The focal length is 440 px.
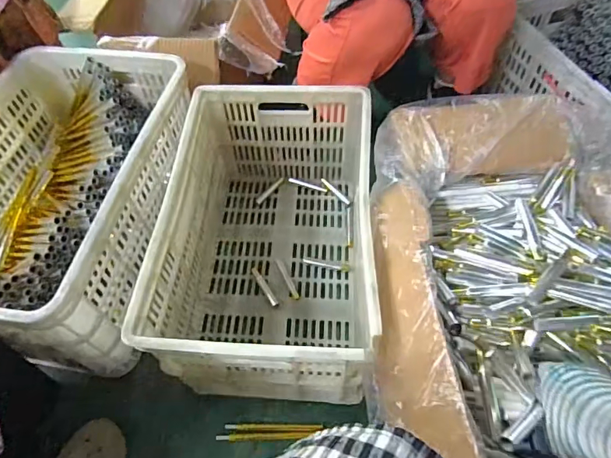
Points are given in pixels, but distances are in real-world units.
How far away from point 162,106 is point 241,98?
0.142m

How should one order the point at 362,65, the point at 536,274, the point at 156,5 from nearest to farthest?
the point at 536,274 < the point at 362,65 < the point at 156,5

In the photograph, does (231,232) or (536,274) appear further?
(231,232)

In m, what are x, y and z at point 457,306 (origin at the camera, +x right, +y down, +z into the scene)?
(0.184, 0.093, 0.562)

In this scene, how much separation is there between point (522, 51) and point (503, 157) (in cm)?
33.5

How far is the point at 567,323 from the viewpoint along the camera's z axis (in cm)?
52.7

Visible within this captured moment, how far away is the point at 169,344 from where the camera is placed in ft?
1.822

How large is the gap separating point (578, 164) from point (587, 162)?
0.034ft

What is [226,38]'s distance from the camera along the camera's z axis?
834 millimetres

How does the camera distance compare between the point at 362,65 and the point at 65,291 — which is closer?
the point at 65,291

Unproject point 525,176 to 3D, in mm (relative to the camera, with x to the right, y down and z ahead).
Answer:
(324, -79, 667)

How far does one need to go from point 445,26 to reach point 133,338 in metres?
0.667

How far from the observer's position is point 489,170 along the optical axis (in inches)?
25.42

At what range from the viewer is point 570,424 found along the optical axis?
1.455 ft

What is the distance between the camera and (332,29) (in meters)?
0.703

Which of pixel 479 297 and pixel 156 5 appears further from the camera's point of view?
pixel 156 5

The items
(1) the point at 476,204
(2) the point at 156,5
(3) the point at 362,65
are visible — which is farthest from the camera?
(2) the point at 156,5

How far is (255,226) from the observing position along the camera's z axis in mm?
900

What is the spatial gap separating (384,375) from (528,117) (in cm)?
40.9

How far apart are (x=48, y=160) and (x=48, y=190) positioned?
6.9cm

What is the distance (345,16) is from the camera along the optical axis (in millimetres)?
679

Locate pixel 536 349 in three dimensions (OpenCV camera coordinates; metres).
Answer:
(0.265, 0.136, 0.537)

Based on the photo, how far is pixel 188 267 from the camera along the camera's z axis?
738mm
